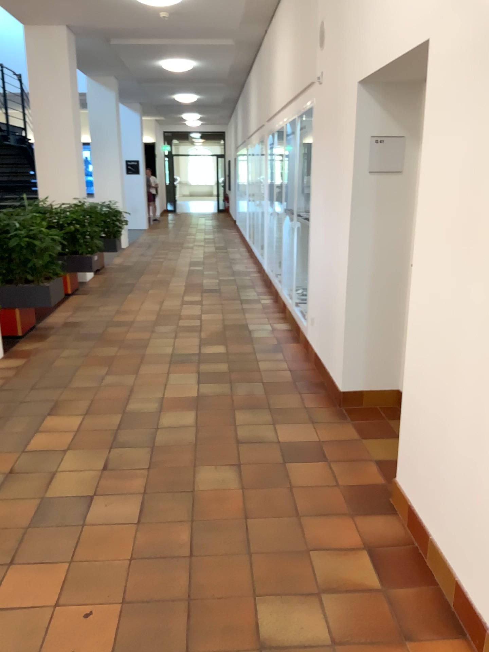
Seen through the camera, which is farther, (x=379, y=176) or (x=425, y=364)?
(x=379, y=176)

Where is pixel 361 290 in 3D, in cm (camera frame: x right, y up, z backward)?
(78, 19, -361)

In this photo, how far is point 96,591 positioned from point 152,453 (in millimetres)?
1090

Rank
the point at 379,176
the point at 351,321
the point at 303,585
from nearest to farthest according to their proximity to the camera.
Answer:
the point at 303,585
the point at 379,176
the point at 351,321

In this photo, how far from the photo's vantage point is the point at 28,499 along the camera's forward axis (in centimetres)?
272

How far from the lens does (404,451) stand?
255 centimetres

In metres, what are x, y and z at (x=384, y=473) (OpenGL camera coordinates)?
(0.76, -0.84, -2.94)

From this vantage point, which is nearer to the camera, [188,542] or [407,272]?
[188,542]

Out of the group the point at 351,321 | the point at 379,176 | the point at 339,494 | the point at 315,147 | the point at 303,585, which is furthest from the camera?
the point at 315,147

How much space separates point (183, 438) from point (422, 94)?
2.55 meters

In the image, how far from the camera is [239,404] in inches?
152

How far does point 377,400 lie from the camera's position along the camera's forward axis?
387 centimetres

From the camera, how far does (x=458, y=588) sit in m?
1.99

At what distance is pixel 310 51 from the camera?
190 inches

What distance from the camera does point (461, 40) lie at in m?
1.91

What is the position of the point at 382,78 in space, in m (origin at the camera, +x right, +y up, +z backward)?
(0.80, 1.39, -3.15)

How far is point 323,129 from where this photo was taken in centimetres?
414

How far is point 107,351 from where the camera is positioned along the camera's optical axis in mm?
4984

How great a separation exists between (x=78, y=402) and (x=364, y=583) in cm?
242

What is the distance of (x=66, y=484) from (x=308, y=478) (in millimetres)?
1279

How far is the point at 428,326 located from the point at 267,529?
46.0 inches

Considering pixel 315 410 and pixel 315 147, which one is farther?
pixel 315 147

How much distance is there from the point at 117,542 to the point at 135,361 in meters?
2.44
